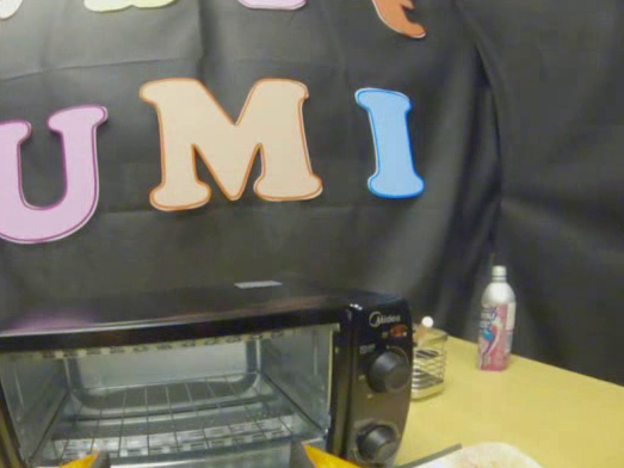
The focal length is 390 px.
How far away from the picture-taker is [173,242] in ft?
2.248

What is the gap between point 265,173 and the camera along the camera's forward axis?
2.516 ft

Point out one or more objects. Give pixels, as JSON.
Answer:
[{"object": "worktop", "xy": [578, 419]}]

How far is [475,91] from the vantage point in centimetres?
100.3

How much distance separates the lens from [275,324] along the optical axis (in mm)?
250

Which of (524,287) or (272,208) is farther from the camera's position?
(524,287)

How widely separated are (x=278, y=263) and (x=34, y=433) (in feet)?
1.937

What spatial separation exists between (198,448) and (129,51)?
0.839 metres

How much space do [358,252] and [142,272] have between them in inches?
17.65

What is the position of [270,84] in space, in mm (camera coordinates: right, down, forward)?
(-67, -374, 792)

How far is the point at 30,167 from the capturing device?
0.597 metres

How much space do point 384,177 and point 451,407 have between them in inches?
22.72

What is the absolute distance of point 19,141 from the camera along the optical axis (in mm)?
591

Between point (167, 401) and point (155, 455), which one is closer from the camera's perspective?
point (155, 455)

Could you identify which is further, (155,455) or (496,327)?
(496,327)

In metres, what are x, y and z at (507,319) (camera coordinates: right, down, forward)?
(0.355, 0.147, 0.616)

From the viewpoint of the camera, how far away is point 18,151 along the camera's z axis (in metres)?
0.590

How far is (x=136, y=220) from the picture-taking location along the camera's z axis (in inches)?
26.10
